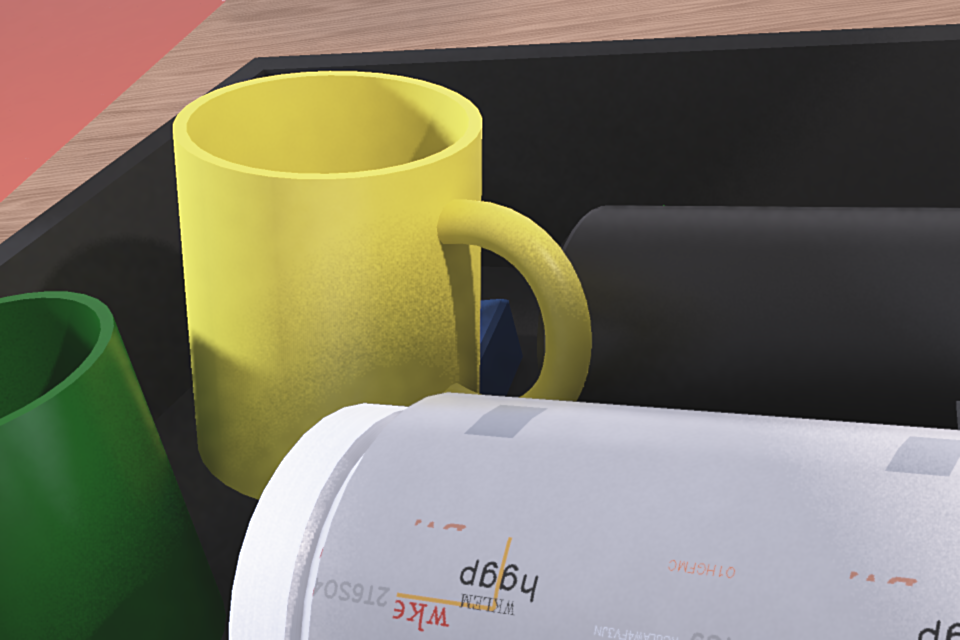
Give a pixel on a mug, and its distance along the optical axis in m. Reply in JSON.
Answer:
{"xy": [344, 259], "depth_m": 0.365}

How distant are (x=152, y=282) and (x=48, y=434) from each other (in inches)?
6.24

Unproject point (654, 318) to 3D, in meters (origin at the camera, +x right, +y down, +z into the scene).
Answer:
(0.040, 0.000, 0.385)

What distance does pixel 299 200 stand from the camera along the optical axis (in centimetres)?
35.8

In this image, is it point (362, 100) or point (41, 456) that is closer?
point (41, 456)

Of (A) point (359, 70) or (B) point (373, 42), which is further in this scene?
(B) point (373, 42)

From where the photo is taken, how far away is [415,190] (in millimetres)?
364

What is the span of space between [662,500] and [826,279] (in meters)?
0.130

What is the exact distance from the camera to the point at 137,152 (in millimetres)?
512

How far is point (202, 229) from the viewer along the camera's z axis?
37.4 centimetres

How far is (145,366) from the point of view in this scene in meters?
0.510

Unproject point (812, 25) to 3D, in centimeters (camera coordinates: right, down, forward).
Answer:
(13.4, -11.8, 68.2)

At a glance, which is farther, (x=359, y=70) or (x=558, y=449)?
(x=359, y=70)

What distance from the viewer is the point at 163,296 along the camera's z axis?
516 millimetres

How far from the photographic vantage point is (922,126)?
45.6 cm

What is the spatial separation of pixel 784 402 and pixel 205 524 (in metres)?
0.169

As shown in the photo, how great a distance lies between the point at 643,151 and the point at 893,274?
15.2 centimetres

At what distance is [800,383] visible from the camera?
367mm
